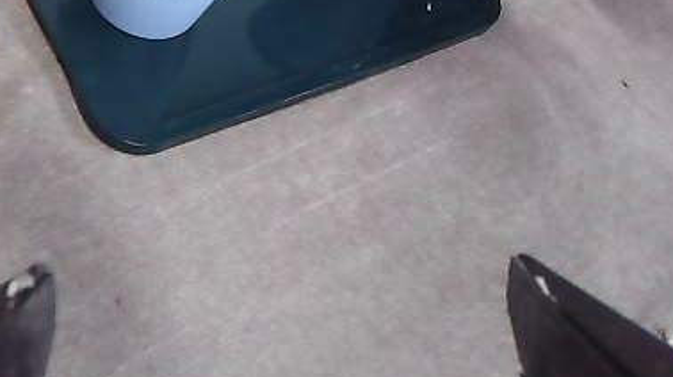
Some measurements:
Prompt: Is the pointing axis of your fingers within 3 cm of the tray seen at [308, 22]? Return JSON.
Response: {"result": false}

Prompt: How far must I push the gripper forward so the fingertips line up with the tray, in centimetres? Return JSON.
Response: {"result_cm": 30.9}

